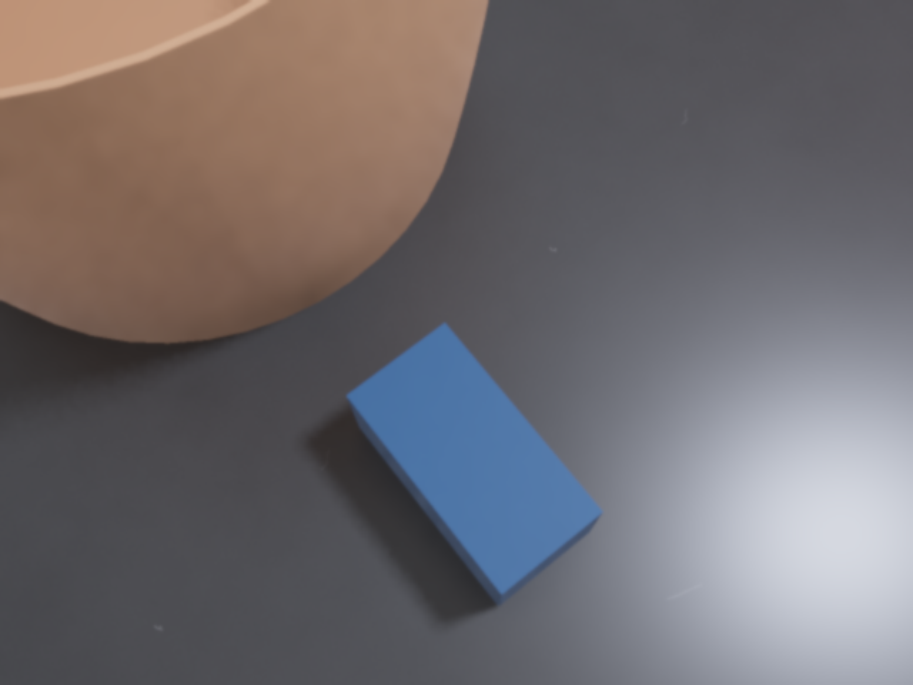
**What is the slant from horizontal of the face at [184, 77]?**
88 degrees

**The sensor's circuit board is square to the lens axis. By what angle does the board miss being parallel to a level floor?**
19 degrees

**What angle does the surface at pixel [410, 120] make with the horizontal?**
84 degrees

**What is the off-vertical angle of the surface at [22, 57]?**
90 degrees

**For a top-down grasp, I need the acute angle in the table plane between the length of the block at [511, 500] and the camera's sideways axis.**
52 degrees

